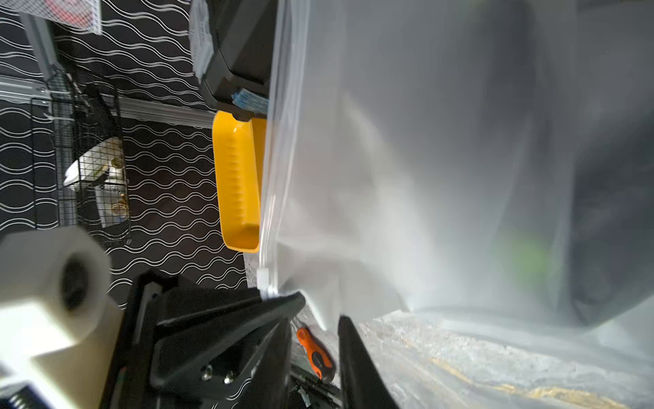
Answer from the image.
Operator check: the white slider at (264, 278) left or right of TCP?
left

